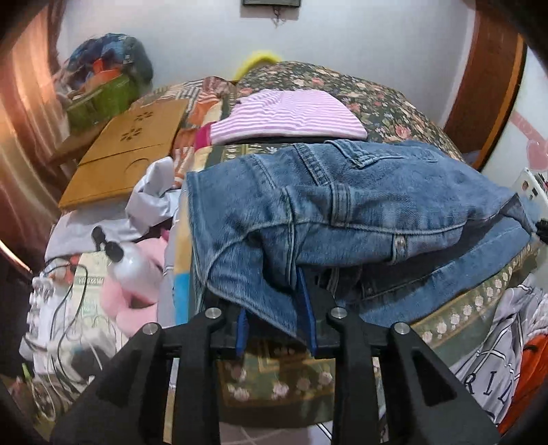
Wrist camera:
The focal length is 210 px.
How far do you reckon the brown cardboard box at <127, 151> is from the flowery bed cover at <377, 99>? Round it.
0.73 m.
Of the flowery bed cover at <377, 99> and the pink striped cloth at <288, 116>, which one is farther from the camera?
The flowery bed cover.
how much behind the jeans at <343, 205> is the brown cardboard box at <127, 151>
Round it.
0.34 m.
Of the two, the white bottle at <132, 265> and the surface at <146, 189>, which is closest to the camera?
The white bottle at <132, 265>.
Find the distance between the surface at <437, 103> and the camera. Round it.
1.58 m.
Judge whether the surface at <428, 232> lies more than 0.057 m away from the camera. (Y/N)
Y.
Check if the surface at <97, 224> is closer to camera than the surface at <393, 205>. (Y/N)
N.
